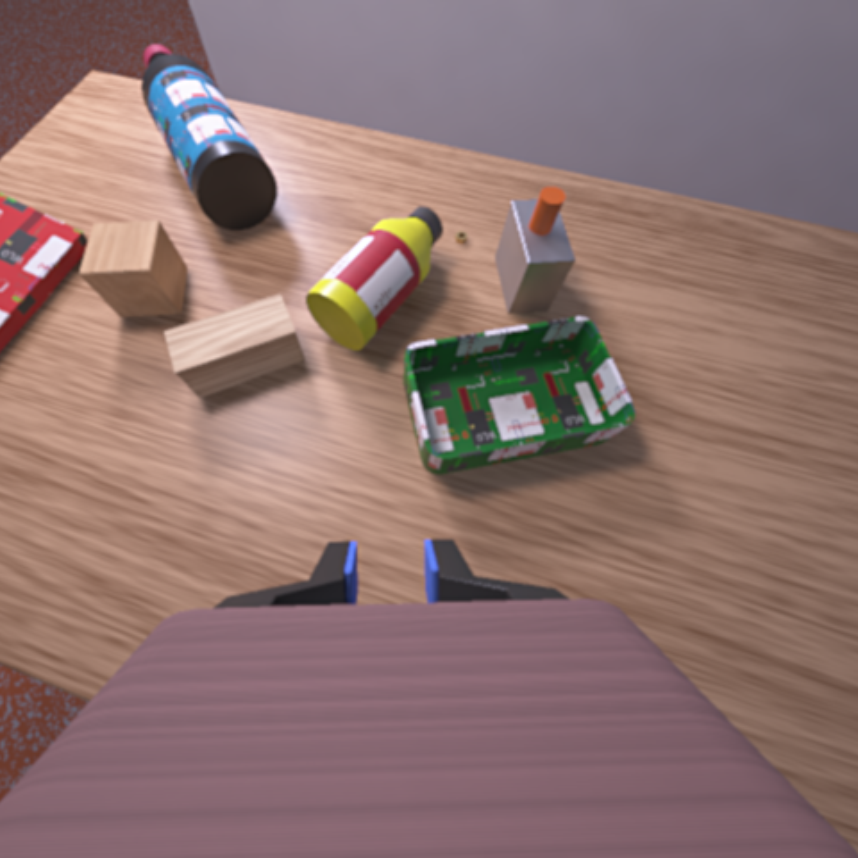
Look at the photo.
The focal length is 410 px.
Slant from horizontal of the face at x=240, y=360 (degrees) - 89°
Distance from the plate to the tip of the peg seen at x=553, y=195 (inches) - 1 inch
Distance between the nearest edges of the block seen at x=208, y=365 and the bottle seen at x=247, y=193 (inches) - 4 inches
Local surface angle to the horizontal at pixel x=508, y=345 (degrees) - 89°
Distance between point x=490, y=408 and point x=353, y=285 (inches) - 5 inches
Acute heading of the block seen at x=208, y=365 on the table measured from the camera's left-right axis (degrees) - 25°
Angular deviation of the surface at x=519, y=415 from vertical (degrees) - 90°
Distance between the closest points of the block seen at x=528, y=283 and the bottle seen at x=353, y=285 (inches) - 2 inches
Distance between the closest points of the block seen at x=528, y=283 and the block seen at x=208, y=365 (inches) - 7 inches
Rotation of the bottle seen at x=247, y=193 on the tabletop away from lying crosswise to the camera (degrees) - 58°
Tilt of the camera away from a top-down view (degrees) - 23°
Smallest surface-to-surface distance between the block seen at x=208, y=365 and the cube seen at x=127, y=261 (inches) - 2 inches
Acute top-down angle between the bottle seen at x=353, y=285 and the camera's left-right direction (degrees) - 56°
